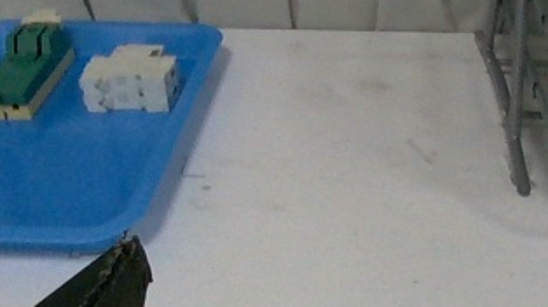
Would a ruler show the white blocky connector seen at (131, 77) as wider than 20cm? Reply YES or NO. NO
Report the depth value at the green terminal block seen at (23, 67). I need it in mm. 636mm
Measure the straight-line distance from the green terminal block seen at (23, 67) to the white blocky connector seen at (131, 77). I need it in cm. 11.0cm
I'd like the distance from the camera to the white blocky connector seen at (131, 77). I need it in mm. 614mm
